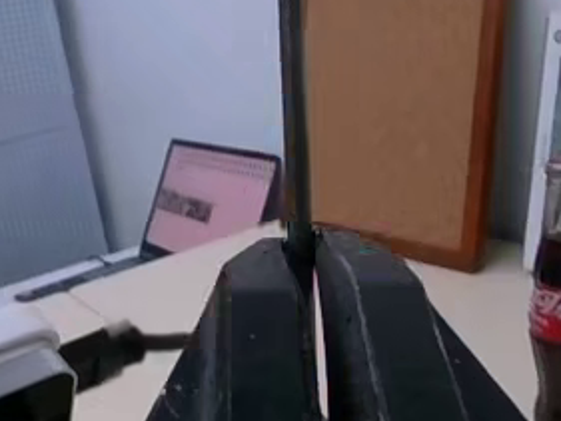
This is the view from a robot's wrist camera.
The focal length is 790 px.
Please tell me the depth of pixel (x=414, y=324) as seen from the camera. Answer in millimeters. 76 millimeters.
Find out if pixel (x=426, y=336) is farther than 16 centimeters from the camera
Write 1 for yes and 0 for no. 0
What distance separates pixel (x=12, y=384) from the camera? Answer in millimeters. 196 millimeters.
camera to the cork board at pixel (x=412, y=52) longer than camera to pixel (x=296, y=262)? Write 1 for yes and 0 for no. 1
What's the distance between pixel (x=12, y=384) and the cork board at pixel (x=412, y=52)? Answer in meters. 0.662 meters.
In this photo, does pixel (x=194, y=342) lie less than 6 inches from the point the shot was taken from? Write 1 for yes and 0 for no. 1
